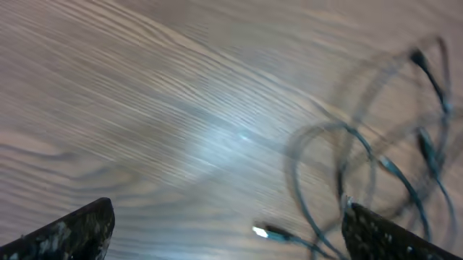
In the camera picture, the jaws need to travel toward the silver-tipped plug at (264, 231) by going down.
Compared with the jaws, the silver-tipped plug at (264, 231) is off to the right.
The forward offset of the silver-tipped plug at (264, 231) from the gripper's fingertips along the gripper's pointing direction is 0.116 meters.
